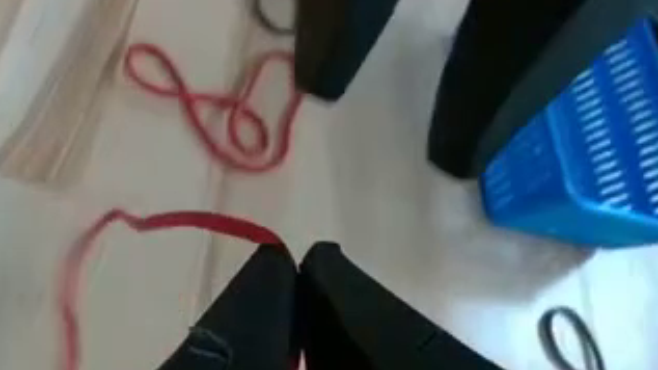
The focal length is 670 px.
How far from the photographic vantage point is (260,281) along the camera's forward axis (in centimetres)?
9.0

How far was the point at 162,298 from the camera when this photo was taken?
0.240 meters

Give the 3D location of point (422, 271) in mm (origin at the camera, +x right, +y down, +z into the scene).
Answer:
(41, 39, 318)

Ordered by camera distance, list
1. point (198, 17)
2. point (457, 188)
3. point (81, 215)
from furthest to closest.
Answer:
1. point (457, 188)
2. point (198, 17)
3. point (81, 215)

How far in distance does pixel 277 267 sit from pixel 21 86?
7.38 inches

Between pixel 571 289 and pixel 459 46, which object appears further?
pixel 571 289

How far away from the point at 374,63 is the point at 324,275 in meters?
0.279

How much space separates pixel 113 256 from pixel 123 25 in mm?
104

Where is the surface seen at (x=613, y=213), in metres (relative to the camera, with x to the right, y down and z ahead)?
(0.125, 0.012, 0.320)

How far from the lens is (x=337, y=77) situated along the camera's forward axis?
10.3cm

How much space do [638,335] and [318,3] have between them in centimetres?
34.5

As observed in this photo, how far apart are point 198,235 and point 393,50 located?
6.66 inches

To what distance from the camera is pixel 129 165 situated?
25.4 cm

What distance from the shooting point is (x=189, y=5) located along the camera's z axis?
30.4 centimetres

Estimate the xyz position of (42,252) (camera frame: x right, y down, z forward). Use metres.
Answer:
(-0.098, 0.023, 0.221)

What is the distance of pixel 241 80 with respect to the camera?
30.3 cm

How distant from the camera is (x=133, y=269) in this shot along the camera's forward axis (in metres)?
0.238

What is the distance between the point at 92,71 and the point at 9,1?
0.140ft

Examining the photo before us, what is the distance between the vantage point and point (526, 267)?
0.359m

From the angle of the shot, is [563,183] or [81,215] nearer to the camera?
[81,215]

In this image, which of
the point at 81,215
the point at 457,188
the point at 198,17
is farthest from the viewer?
the point at 457,188

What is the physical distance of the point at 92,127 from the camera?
251mm

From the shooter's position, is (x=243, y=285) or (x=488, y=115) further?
(x=488, y=115)
